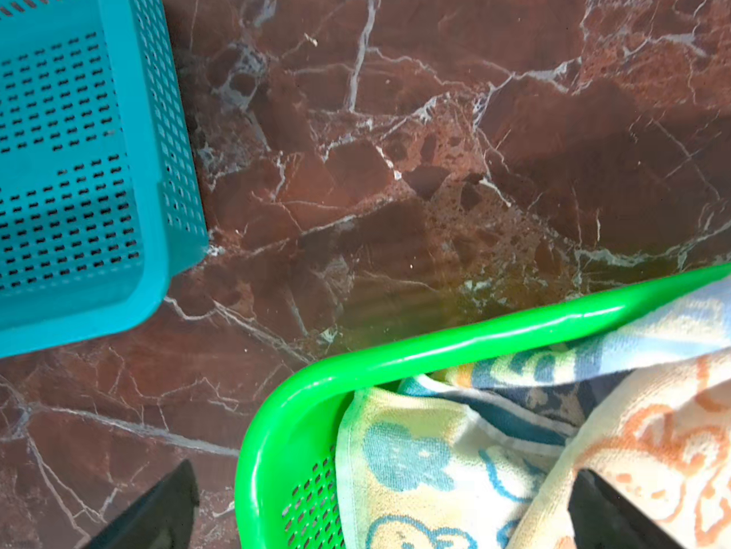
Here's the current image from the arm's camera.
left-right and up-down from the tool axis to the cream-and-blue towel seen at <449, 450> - Right by 4.0 centimeters and down by 9.2 centimeters.
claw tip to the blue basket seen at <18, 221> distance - 37.8 centimeters.
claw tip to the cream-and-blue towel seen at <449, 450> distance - 13.5 centimeters.
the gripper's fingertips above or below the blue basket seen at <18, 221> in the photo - Below.
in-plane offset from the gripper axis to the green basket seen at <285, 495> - Left by 4.9 centimeters and down by 10.1 centimeters.
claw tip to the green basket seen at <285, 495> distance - 13.4 centimeters.
